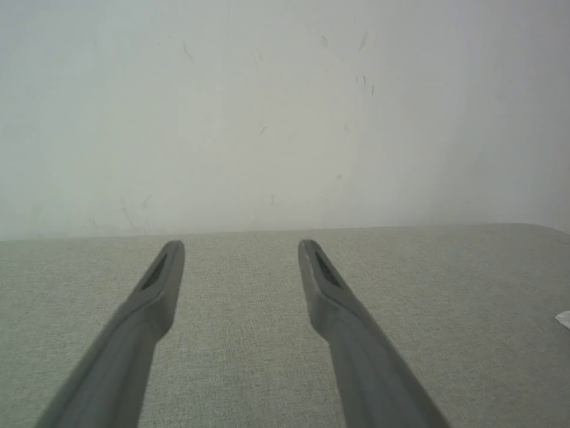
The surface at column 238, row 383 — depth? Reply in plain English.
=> I'd estimate 206mm.
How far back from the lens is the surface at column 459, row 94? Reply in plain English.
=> It's about 555mm away.
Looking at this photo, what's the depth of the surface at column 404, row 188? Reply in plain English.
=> Close to 635mm.
